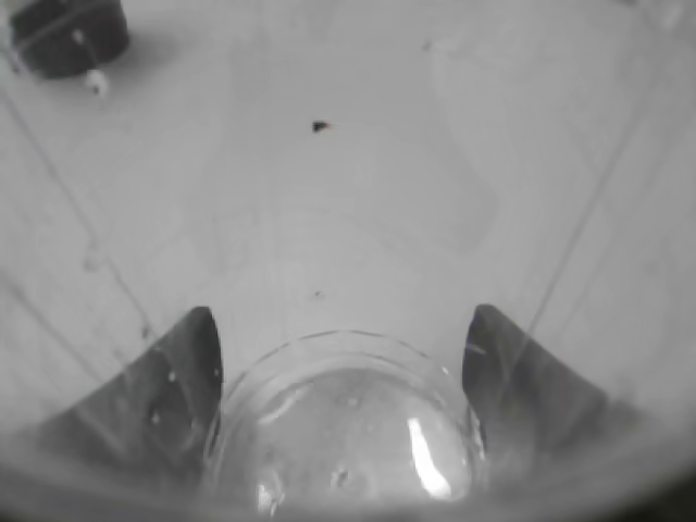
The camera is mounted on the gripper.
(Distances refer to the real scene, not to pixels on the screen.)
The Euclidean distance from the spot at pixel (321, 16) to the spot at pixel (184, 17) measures 0.07 meters.
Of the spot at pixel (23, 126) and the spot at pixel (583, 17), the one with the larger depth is the spot at pixel (583, 17).
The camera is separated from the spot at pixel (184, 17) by 0.28 meters.
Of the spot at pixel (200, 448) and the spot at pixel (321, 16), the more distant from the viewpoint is the spot at pixel (321, 16).
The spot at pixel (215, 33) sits 0.26 meters from the camera.
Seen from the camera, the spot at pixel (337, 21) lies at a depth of 0.26 meters.
